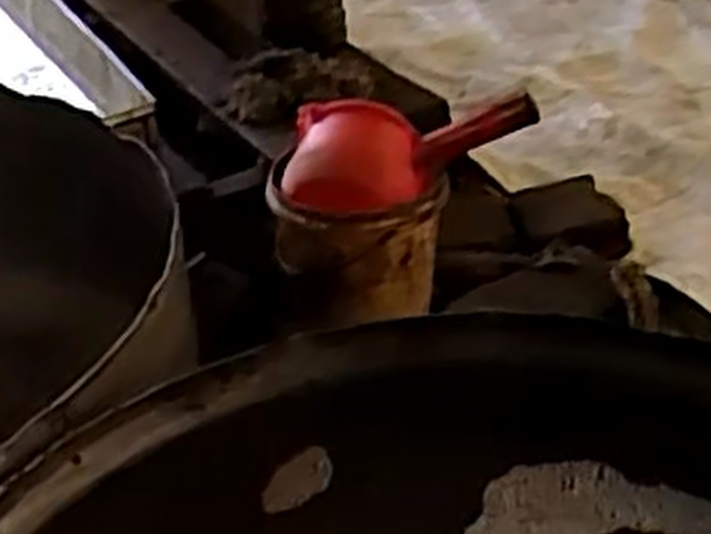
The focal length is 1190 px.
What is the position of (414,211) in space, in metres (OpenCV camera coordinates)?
(0.054, -0.052, 1.103)

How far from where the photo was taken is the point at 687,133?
1544 millimetres

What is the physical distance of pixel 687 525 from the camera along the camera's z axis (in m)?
0.61

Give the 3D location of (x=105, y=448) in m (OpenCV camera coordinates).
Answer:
(-0.139, 0.101, 0.657)

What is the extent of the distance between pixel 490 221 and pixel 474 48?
1.924ft

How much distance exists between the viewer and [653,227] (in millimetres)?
1430

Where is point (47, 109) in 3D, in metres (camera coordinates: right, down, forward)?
(-0.263, -0.134, 1.002)

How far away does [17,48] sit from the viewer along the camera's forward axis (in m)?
1.69

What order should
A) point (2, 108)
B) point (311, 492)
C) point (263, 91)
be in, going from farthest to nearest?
point (263, 91) → point (2, 108) → point (311, 492)

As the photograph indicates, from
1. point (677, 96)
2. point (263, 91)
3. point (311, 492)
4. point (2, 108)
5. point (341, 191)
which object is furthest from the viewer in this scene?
point (677, 96)

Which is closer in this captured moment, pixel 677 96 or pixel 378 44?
pixel 677 96

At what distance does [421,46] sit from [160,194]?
3.162 ft

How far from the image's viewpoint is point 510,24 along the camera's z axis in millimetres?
1923

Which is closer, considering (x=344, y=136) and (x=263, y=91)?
(x=344, y=136)

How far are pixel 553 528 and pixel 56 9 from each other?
3.801ft

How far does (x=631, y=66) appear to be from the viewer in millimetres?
1745

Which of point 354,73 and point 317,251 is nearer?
point 317,251

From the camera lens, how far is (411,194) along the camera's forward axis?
113.2 centimetres

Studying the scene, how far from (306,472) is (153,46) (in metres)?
1.16

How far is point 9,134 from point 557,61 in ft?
3.27

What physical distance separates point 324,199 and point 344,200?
0.02 metres

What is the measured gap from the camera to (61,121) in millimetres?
1005

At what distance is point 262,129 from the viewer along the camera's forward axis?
1.46 meters
